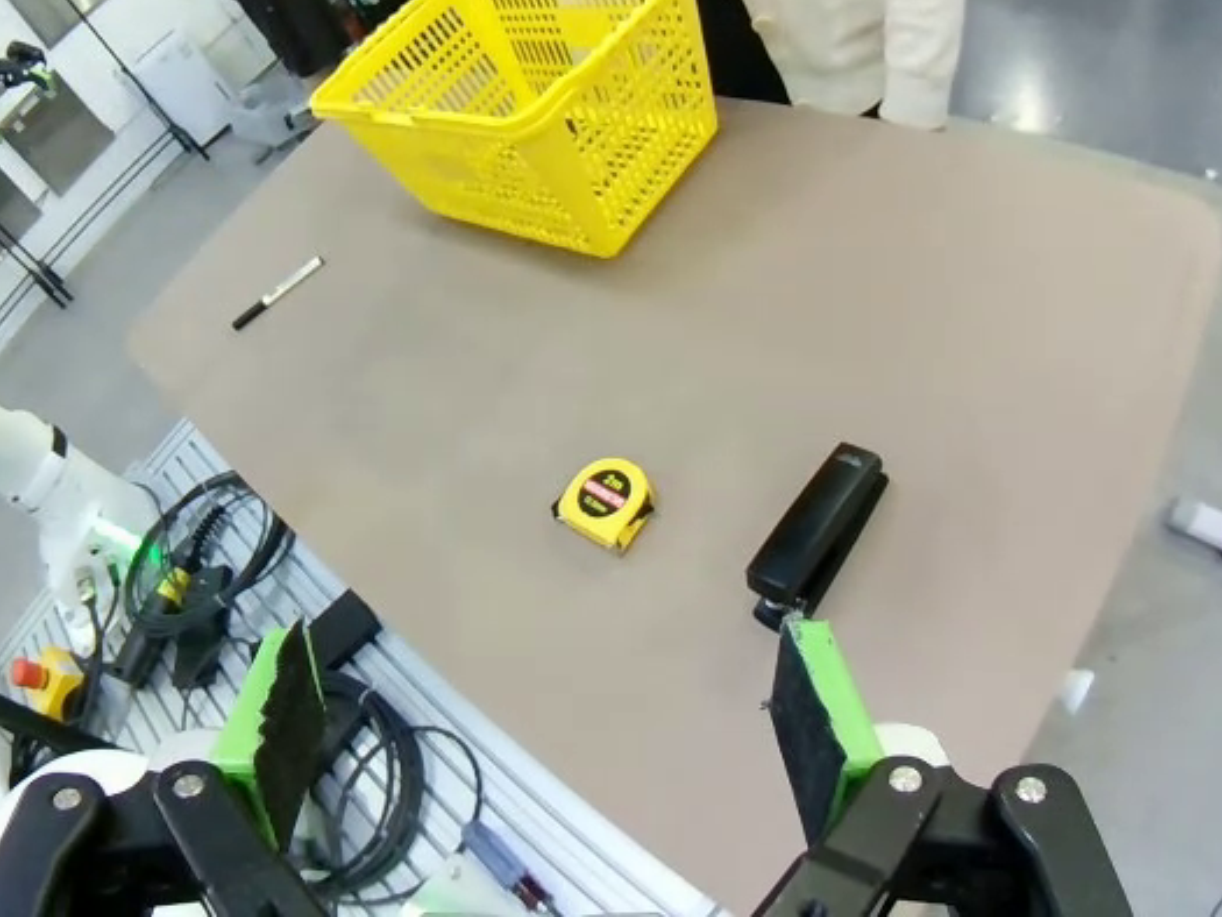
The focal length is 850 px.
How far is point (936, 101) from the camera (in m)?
0.697
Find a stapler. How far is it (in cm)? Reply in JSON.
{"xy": [818, 524], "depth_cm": 46.3}
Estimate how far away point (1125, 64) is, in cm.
176.0
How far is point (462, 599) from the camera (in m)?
0.599
